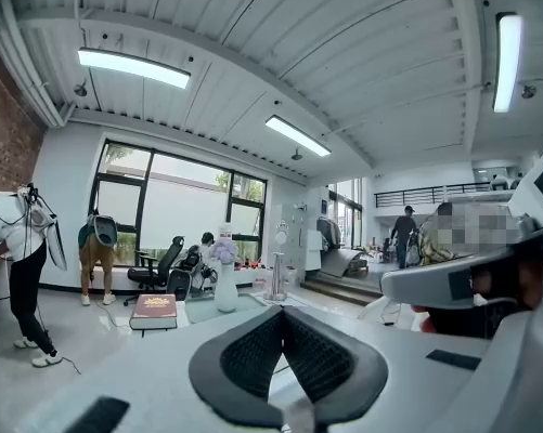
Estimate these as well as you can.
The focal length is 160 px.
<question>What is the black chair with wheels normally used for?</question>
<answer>It is used for sitting on, usually at a desk.</answer>
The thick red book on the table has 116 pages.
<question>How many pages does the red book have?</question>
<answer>116 pages</answer>
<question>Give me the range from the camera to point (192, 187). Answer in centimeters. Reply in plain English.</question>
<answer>The distance from the camera to point (192, 187) is 306 centimetres.</answer>
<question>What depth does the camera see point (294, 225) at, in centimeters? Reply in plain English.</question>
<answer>Point (294, 225) is at a depth of 364 centimetres.</answer>
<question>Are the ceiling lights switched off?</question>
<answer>No, they are on.</answer>
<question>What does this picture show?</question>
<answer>A wide-angle view of a bright indoor workspace with a black gripper over a table holding a red book and a vase of pale flowers, and several people in the background.</answer>
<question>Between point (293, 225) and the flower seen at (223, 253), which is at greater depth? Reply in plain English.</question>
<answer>Of point (293, 225) and the flower seen at (223, 253), the more remote from the camera is point (293, 225).</answer>
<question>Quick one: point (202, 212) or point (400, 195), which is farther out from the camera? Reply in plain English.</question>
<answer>Between point (400, 195) and point (202, 212), the one lying at greater depth is point (400, 195).</answer>
